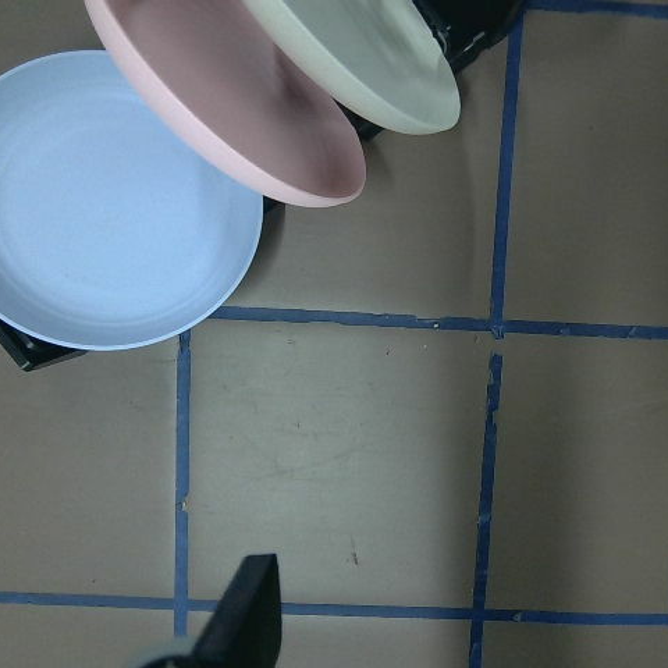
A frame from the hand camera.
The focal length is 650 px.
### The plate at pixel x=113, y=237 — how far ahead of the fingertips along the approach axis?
Roughly 31.9 cm

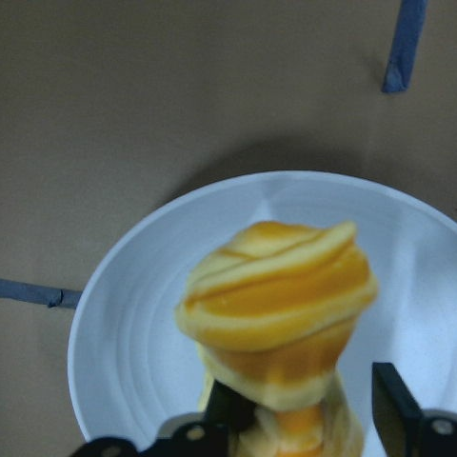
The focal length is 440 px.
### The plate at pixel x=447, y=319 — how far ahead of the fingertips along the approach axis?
Roughly 4.1 cm

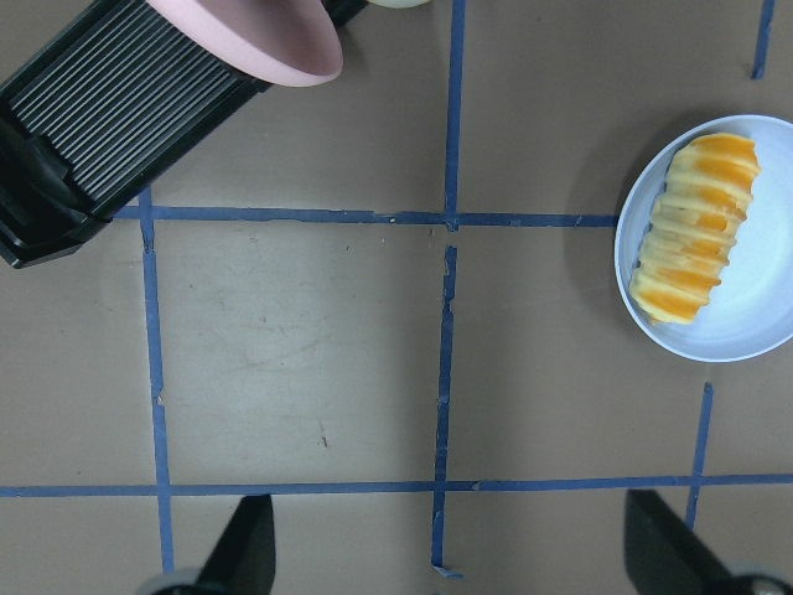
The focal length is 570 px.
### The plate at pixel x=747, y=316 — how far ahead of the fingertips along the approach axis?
Roughly 34.5 cm

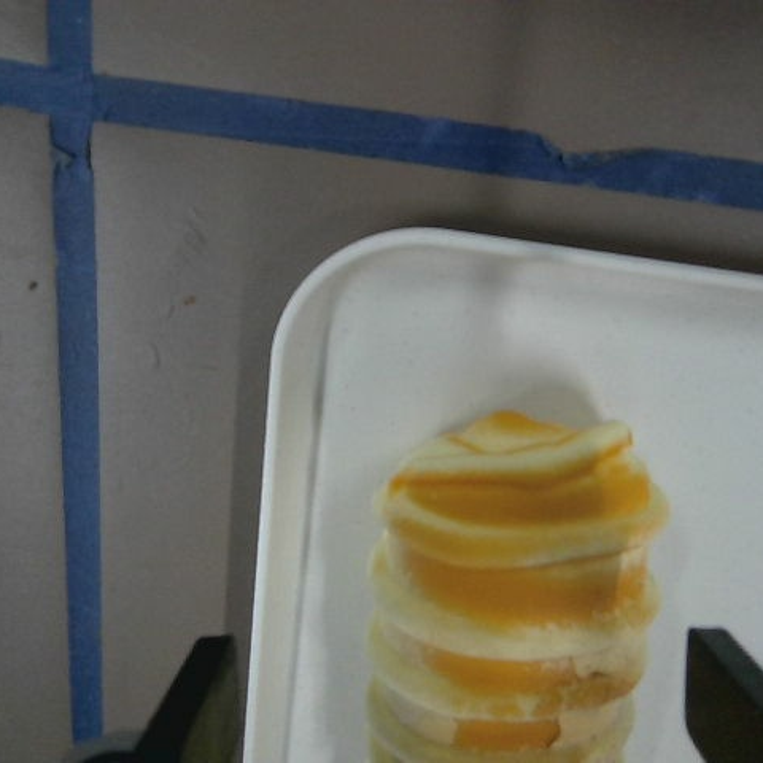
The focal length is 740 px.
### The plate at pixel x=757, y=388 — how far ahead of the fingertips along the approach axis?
Roughly 2.3 cm

